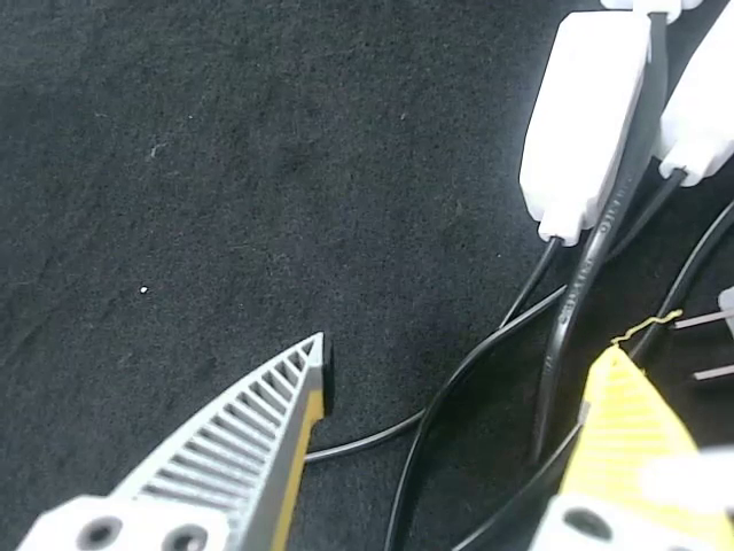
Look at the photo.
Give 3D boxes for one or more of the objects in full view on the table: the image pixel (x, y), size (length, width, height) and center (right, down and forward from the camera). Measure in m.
1. white power adapter: [577, 132]; [0.057, 0.022, 0.028]; [0.055, -0.036, 0.140] m
2. black cable: [643, 126]; [0.122, 0.009, 0.020]; [0.061, -0.012, 0.138] m

